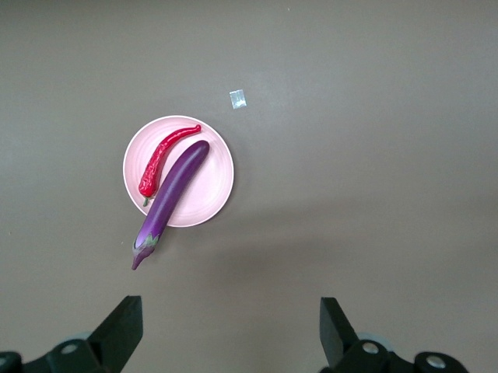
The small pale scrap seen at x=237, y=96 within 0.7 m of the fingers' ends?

Yes.

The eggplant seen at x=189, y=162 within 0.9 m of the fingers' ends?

Yes.

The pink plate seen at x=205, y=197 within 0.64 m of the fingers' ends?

Yes.

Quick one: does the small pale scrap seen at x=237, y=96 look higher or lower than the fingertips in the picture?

Higher.

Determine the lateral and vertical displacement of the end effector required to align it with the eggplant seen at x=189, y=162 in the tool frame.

0.095 m to the left; 0.077 m up.

